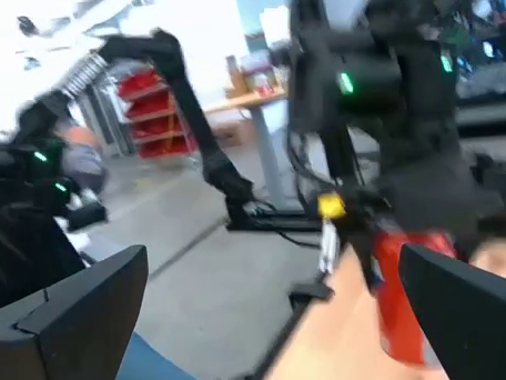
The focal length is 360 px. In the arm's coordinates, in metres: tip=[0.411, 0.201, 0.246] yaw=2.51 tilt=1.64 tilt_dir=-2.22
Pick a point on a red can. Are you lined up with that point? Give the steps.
Red can: pixel (405, 343)
Going straight down, the gripper lands: below the picture
Offset right in the picture ≈ 0.091 m
Offset up in the picture ≈ 0.169 m
Picture right, in the arm's axes = (cos(yaw), sin(yaw)) = (cos(2.51), sin(2.51)) = (-0.807, 0.590)
Picture up, in the arm's axes = (-sin(yaw), cos(yaw)) = (-0.590, -0.807)
Move = offset right × picture right + offset up × picture up = 0.091 × (-0.807, 0.590) + 0.169 × (-0.590, -0.807) = (-0.173, -0.083) m
Target = tip + move = (0.411, 0.201) + (-0.173, -0.083) = (0.238, 0.118) m
Distance to move = √((-0.173)² + (-0.083)²) = 0.192 m
Lined up (within 0.02 m)? 0.192 ≥ 0.02, so no
